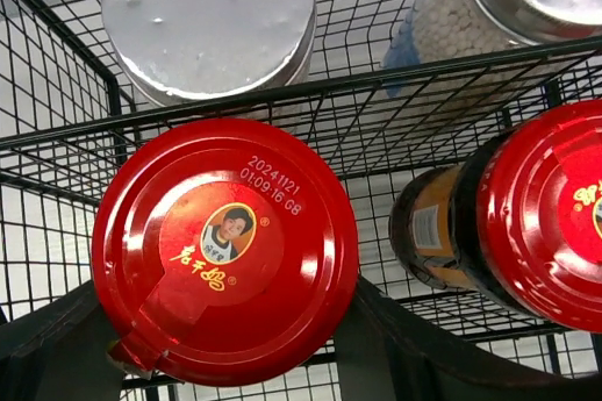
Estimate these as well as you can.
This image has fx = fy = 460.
The straight-line distance between the gripper tips and the red-lidded jar is 1.8 inches.
The straight-line distance between the gripper tips and the silver-capped bottle is 3.1 inches.
